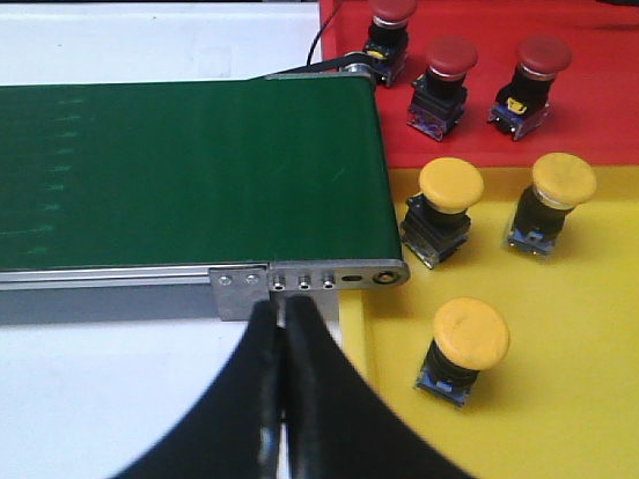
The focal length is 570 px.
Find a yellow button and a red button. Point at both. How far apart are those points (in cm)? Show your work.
Yellow button: pixel (472, 333), depth ≈ 28.6 cm
Red button: pixel (393, 4), depth ≈ 44.4 cm
Gap in the image plane ≈ 21.6 cm
Depth gap = 44.4 − 28.6 = 15.8 cm
Total distance = √(gap in the image plane² + depth gap²) = √(21.6² + 15.8²) = 26.8 cm
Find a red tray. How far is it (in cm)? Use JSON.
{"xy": [487, 1], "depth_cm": 56.6}
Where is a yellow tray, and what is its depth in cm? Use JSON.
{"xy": [565, 409], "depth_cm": 33.5}
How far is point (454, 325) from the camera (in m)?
0.289
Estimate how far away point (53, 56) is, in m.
0.534
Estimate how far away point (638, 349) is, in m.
0.355
